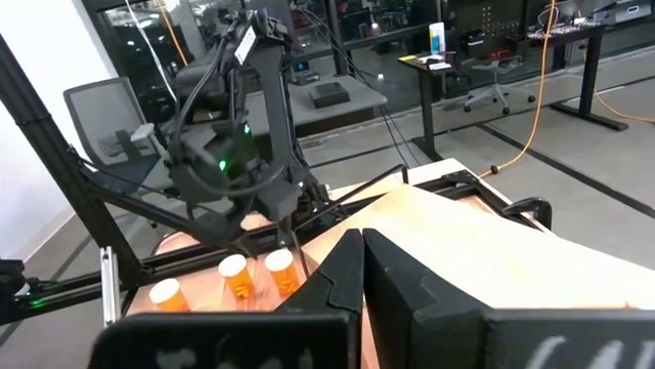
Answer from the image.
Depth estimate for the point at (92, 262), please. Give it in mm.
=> 2368
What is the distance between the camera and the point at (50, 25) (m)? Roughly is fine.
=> 2.59
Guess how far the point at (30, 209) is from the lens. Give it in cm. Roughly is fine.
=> 244
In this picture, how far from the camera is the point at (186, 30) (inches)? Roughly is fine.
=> 124
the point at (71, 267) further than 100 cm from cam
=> yep
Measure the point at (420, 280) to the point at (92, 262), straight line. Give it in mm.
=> 2946
